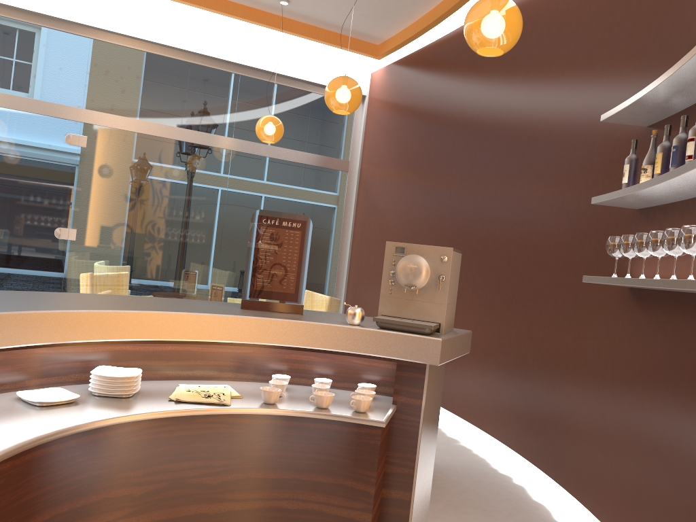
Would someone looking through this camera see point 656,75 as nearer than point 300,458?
No

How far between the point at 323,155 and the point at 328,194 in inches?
19.8

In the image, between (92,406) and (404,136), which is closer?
(92,406)

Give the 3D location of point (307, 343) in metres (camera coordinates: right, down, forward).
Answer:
(-0.15, 0.31, 2.26)

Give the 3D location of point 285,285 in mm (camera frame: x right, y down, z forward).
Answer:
(-258, 103, 2505)

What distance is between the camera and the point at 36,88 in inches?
245

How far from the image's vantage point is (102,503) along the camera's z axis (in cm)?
174

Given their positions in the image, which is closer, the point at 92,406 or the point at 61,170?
the point at 92,406

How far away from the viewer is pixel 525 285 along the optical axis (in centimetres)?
452

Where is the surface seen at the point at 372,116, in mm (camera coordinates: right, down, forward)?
(314, -1826, 7622)

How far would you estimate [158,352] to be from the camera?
2243mm

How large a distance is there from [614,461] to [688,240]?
4.69 ft

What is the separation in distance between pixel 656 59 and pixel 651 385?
1.72 m

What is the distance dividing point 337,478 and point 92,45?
234 inches

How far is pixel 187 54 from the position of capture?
6850 mm

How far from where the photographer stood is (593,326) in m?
3.58

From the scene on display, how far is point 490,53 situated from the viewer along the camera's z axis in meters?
3.22

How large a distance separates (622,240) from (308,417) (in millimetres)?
1859

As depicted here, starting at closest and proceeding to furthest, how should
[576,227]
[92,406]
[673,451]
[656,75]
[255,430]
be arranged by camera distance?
[92,406], [255,430], [673,451], [656,75], [576,227]

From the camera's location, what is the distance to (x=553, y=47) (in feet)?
14.8

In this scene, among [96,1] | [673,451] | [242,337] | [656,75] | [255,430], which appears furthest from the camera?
[96,1]

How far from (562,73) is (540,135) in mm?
461

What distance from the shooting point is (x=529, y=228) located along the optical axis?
455 centimetres
